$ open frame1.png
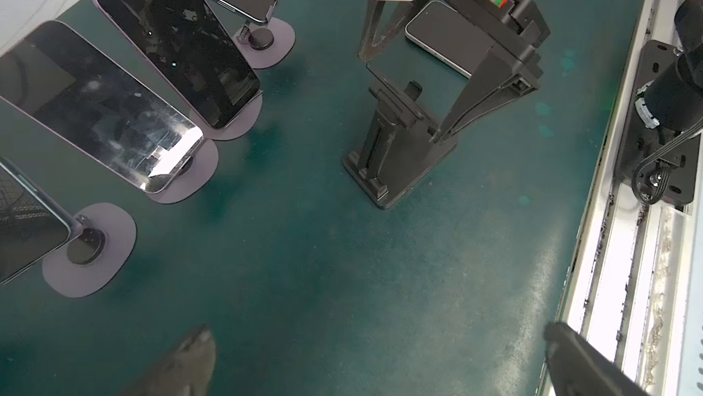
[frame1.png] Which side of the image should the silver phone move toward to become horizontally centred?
right
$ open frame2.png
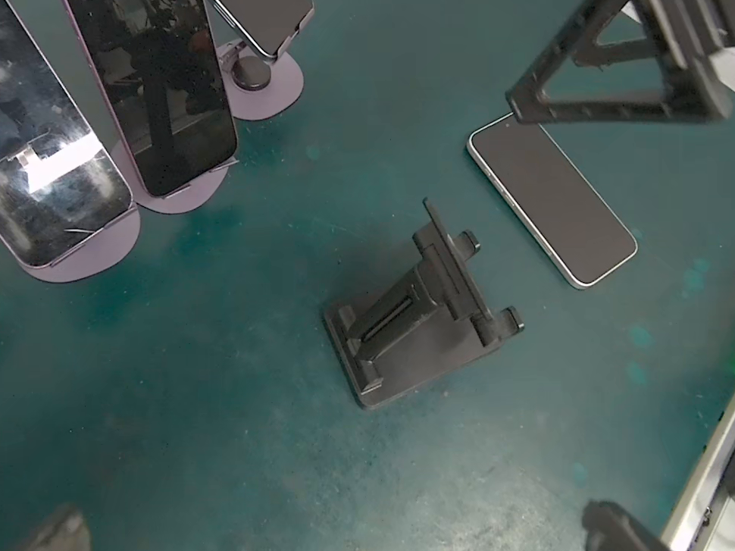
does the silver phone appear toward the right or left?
right
